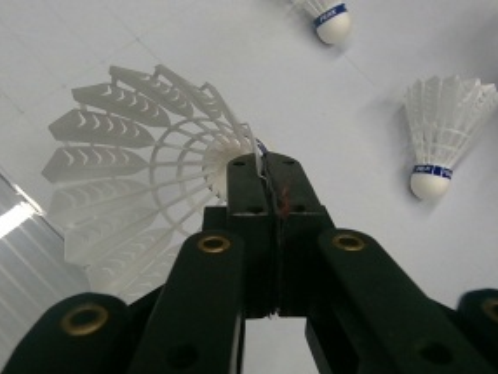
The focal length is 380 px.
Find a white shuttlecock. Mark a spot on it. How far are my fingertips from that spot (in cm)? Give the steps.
Where the fingertips would meet: at (257, 192), depth ≈ 10.8 cm
White shuttlecock: at (451, 103), depth ≈ 24.8 cm
Ahead = object depth - fingertip depth = 24.8 - 10.8 = 14.0 cm
Right of the fingertips ≈ 13.5 cm
Down from the fingertips ≈ -6.5 cm
Total distance = √(ahead² + right² + down²) = √(14.0² + 13.5² + (-6.5)²) = 20.5 cm
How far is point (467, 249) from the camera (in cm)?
27.9
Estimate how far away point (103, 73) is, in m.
0.24
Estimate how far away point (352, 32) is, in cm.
30.6
